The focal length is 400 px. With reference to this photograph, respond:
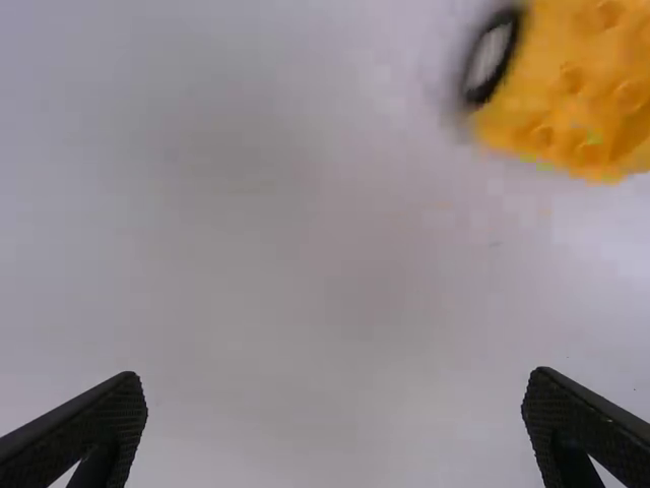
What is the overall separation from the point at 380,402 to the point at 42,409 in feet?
0.541

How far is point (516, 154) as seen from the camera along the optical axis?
0.119 meters

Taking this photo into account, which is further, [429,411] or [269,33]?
[429,411]

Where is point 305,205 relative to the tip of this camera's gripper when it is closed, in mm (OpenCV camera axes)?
(-11, -50, 52)

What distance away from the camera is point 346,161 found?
139mm

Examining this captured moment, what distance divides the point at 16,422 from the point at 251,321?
5.36 inches

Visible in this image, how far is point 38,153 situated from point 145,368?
10.0 centimetres

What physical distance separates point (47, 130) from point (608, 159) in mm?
180

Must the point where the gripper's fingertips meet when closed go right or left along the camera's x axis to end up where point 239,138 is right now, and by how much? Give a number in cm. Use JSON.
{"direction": "left", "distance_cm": 3.3}

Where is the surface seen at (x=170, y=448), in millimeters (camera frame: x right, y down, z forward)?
(-86, 105, 206)

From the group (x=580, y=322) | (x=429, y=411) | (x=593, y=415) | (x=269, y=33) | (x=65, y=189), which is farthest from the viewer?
(x=429, y=411)

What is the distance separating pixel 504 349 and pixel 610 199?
0.076 m

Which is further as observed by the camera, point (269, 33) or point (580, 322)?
point (580, 322)

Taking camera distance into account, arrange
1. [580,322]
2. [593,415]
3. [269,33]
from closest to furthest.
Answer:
[593,415] → [269,33] → [580,322]

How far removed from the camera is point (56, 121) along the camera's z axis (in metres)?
0.132

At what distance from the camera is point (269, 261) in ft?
0.515

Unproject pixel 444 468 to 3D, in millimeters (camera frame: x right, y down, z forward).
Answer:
(61, 121, 217)

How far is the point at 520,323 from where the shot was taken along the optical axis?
173 mm

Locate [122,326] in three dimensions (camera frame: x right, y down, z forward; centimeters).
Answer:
(-9.1, 3.4, 17.0)

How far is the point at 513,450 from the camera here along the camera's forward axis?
21.2 centimetres

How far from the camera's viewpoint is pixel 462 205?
14.8 cm

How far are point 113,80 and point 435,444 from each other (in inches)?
8.53

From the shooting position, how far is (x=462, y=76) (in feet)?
0.418

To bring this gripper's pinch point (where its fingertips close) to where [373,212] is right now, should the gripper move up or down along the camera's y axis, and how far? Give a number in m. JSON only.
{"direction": "up", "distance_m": 0.047}

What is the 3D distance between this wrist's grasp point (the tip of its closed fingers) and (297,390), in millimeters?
101

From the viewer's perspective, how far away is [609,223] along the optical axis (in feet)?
0.498
